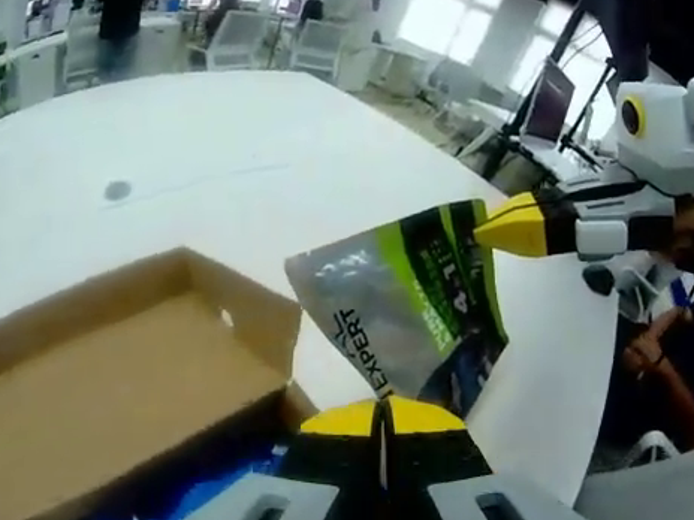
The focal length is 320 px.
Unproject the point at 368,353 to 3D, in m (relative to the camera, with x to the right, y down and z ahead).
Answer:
(0.009, 0.041, 0.134)

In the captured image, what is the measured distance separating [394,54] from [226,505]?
5.043 metres

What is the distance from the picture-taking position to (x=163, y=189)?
0.350m

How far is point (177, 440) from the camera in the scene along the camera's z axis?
0.105 meters

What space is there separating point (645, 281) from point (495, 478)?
1.778m

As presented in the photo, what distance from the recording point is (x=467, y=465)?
5.9cm

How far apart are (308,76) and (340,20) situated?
258.5 centimetres

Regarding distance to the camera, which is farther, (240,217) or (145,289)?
(240,217)

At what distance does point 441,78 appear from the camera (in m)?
4.066

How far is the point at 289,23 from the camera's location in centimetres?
285.6

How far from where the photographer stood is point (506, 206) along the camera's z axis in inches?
7.42

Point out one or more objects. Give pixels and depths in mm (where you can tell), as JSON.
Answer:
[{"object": "brown cardboard shoe box", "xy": [103, 389]}, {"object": "round white counter", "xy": [253, 172], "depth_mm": 429}]

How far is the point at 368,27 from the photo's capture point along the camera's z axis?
2.818m

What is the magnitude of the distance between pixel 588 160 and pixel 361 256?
67.39 inches

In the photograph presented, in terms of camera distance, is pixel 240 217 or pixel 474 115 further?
pixel 474 115

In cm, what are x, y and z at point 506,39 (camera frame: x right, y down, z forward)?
(219.3, -322.7, 331.6)

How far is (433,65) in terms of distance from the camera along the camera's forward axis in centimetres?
407.1

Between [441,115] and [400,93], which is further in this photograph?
[400,93]
